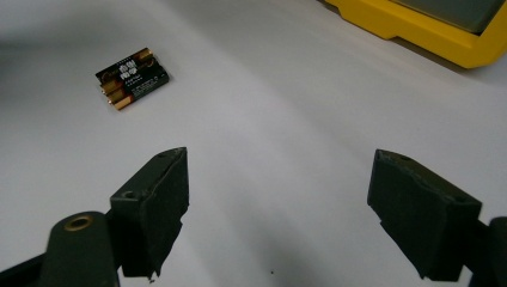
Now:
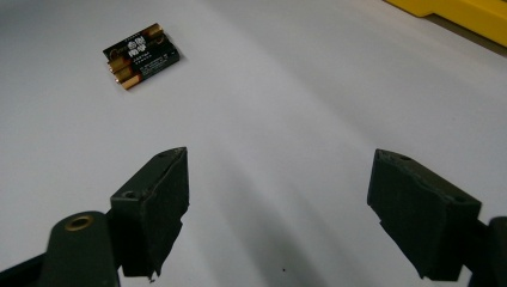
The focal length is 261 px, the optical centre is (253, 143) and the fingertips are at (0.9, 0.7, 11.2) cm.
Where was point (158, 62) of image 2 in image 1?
[149, 84]
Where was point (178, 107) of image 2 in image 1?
[169, 124]
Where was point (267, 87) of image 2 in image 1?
[254, 104]
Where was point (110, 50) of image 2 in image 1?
[102, 74]
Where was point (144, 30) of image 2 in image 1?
[134, 54]
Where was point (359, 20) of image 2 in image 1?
[333, 42]
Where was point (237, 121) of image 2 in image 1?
[227, 135]
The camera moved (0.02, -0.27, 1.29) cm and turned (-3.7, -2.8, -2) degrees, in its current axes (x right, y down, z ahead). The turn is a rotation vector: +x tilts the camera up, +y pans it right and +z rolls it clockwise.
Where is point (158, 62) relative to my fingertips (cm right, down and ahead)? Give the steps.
Same point in image 1: (149, 84)
Lens distortion: small
Without the rotation = (149, 84) rotated by (3.7, 2.8, 2) degrees = (164, 64)
Parallax in x = 164 - 158 = 6 px, too small to triangulate
Depth by eye ≈ 19.9 cm
Right of the camera = (x - centre x) · depth / focal length = (158 - 253) · 19.9 / 261 = -7.2 cm
Down from the camera = (y - centre y) · depth / focal length = (62 - 143) · 19.9 / 261 = -6.2 cm
From the fingertips = (right, down, depth) - fingertips = (-7.2, -6.2, 19.9) - (0.9, 0.7, 11.2) = (-8.1, -6.9, 8.7) cm
If I closed now, would that point be between the fingertips? no
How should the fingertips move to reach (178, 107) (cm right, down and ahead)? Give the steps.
Same point in image 1: (169, 124)
Lens distortion: small
Without the rotation = (169, 124) rotated by (3.7, 2.8, 2) degrees = (183, 105)
Parallax in x = 183 - 178 = 5 px, too small to triangulate
Depth by eye ≈ 18.2 cm
Right of the camera = (x - centre x) · depth / focal length = (178 - 253) · 18.2 / 261 = -5.2 cm
Down from the camera = (y - centre y) · depth / focal length = (107 - 143) · 18.2 / 261 = -2.5 cm
From the fingertips = (right, down, depth) - fingertips = (-5.2, -2.5, 18.2) - (0.9, 0.7, 11.2) = (-6.1, -3.2, 7.0) cm
If I closed now, would that point be between the fingertips? no
